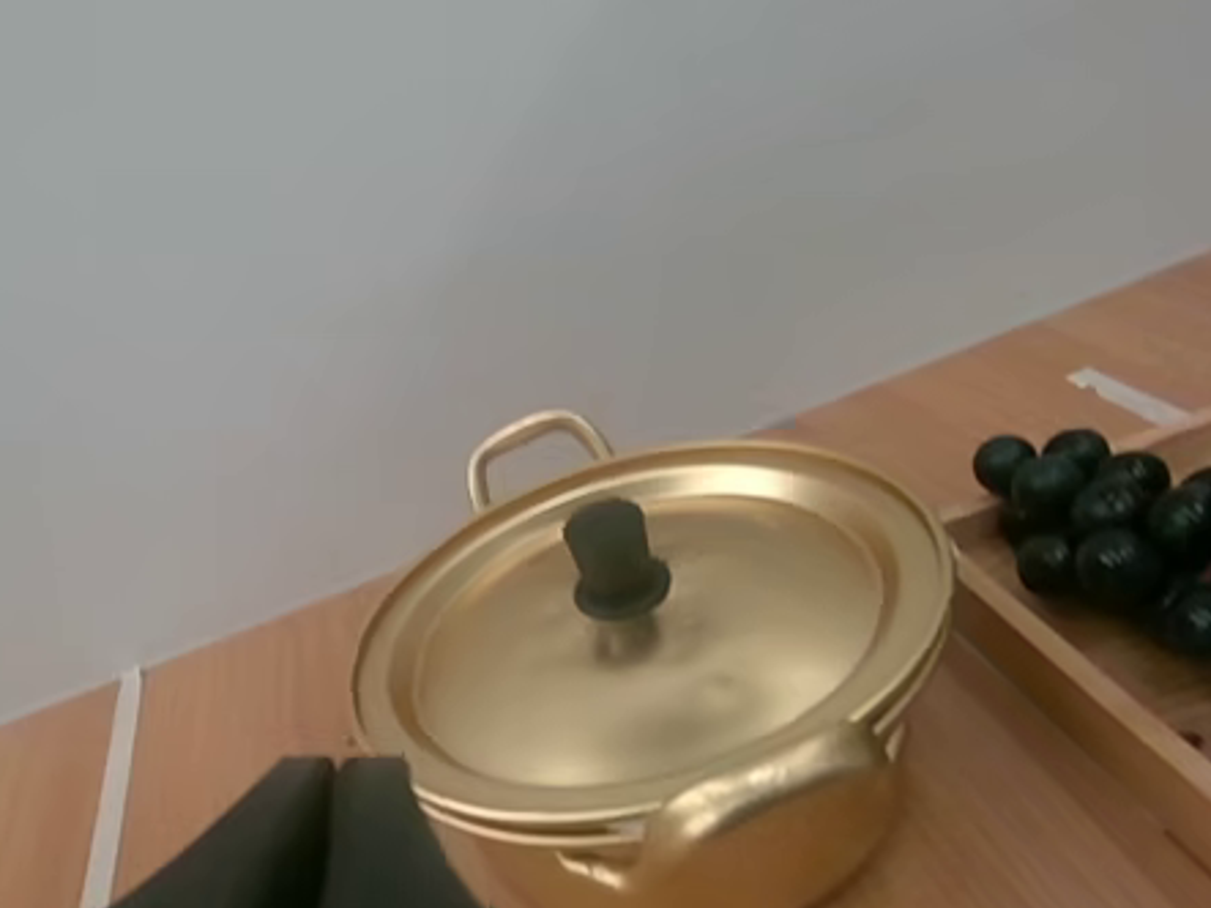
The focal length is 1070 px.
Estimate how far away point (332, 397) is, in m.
0.474
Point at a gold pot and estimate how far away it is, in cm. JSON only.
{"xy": [665, 698], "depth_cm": 26.5}
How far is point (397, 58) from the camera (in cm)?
41.2
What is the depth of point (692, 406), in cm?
50.6
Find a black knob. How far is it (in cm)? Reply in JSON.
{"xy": [610, 564], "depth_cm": 28.9}
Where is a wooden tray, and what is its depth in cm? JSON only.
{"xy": [1185, 756], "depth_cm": 25.7}
